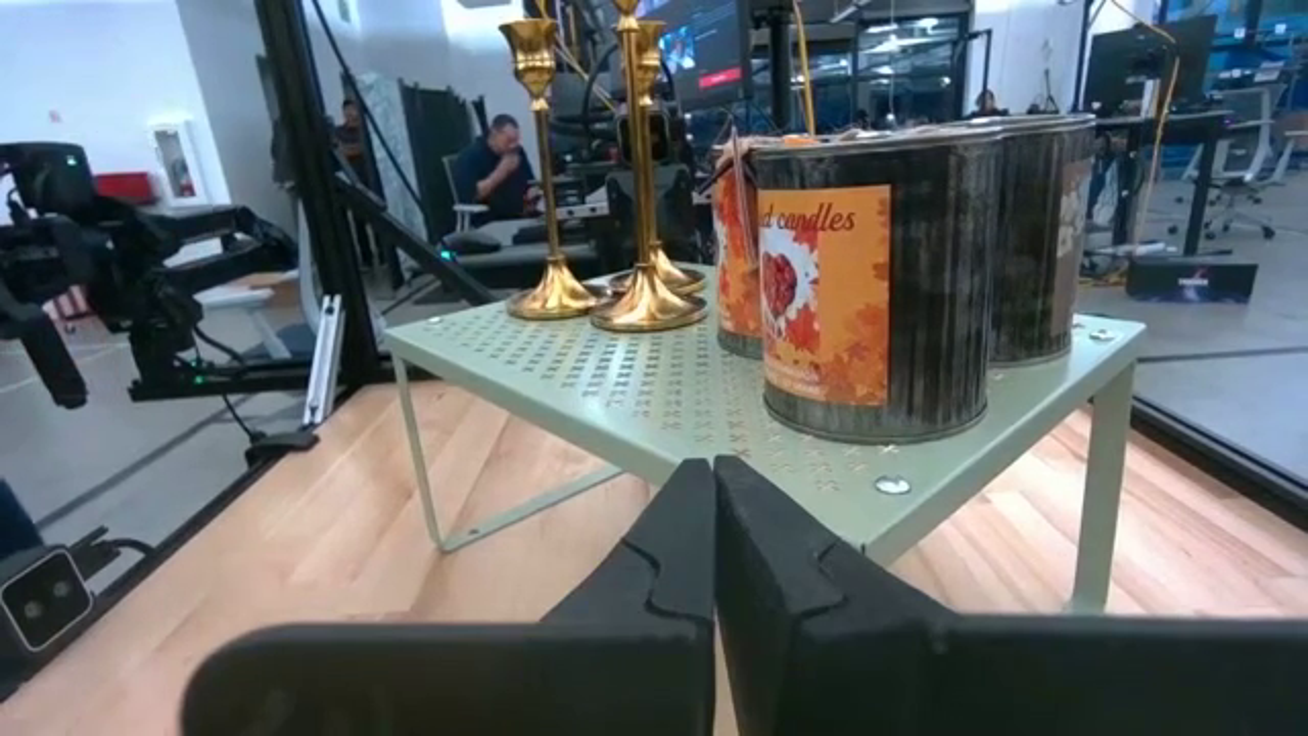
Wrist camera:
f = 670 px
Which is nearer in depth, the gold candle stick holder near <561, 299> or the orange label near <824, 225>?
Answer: The orange label is nearer the lens.
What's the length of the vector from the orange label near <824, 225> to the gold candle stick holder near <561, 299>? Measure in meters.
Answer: Estimated: 0.242 m.
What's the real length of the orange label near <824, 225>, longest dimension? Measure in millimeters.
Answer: Roughly 58 mm.
